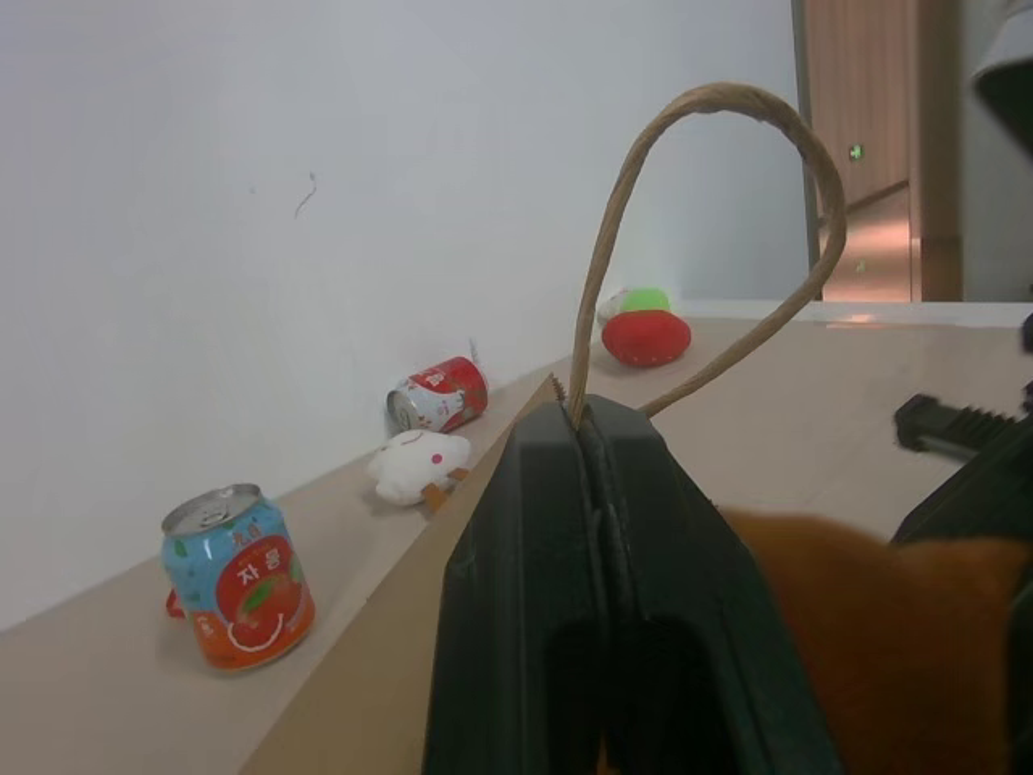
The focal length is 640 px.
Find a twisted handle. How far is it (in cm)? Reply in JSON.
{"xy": [777, 108], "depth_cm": 8.2}
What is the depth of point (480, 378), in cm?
65.9
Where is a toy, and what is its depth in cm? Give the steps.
Location: (422, 464)
Edges: (411, 504), (424, 432)
Size in pixels = √((424 - 411)² + (504 - 432)²) = 73 px
Real size ≈ 5.7 cm
Depth = focal length × real size / size in pixels = 640 × 5.7 / 73 = 50.0 cm
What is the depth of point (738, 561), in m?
0.07
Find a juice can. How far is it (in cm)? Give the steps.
Location: (228, 549)
Edges: (206, 493), (266, 660)
Size in pixels = √((266 - 206)² + (660 - 493)²) = 177 px
Real size ≈ 10.0 cm
Depth = focal length × real size / size in pixels = 640 × 10.0 / 177 = 36.2 cm
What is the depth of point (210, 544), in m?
0.33
